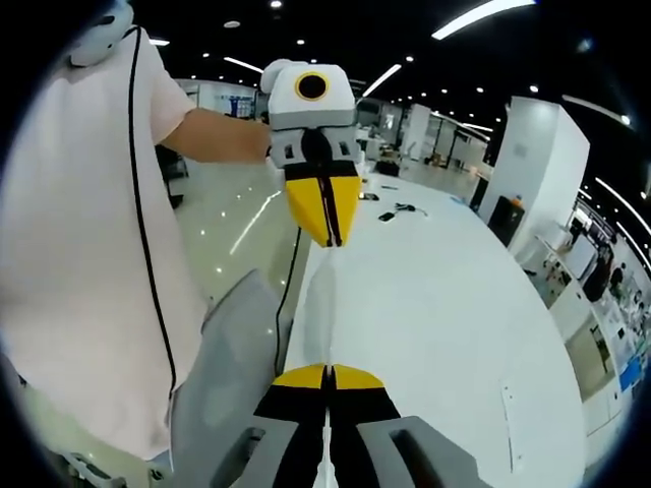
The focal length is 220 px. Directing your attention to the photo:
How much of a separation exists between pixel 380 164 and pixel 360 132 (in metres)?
1.304

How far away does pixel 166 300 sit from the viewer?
0.183 m

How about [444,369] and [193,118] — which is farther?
[444,369]

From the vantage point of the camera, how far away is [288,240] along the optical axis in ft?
7.566

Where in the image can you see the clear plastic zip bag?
(323, 305)

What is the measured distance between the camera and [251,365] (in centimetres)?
34.2

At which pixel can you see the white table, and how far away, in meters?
(458, 305), 0.601 meters

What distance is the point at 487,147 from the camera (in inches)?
94.86

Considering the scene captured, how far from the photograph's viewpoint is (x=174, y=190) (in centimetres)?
298.0

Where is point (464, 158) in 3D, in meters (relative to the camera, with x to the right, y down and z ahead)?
(4.174, -3.149, 4.941)

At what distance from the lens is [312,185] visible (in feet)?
0.533

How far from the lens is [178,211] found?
247.7 centimetres

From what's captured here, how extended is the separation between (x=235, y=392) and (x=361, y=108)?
716.4 cm

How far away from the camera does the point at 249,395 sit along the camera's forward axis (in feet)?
1.010

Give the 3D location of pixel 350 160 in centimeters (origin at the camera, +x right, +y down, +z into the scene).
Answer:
(2.1, -9.0, 17.3)

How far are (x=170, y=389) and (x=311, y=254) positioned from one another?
0.574 metres

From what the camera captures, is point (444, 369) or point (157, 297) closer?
point (157, 297)

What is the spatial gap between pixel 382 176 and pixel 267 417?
180.8 cm

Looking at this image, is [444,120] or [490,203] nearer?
[490,203]
